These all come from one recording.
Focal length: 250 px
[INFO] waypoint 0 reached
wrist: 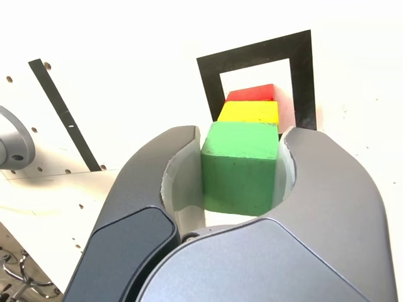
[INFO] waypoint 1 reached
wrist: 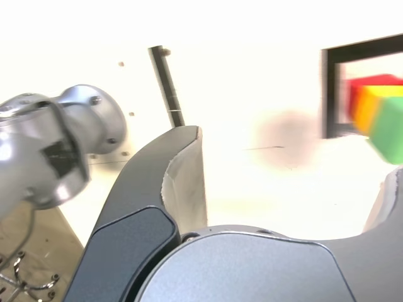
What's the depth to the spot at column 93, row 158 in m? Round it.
0.40 meters
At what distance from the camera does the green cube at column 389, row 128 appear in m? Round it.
0.19 meters
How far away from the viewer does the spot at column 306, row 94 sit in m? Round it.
0.28 meters
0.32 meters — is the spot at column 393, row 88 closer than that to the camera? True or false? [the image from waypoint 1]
true
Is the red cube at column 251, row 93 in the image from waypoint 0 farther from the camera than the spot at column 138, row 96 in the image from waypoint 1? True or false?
false
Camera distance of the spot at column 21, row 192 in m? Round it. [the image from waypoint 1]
0.22 meters
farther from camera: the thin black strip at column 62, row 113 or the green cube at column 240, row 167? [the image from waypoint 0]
the thin black strip
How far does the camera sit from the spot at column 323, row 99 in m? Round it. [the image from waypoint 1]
0.28 meters
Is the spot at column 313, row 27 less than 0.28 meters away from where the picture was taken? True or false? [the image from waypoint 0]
true
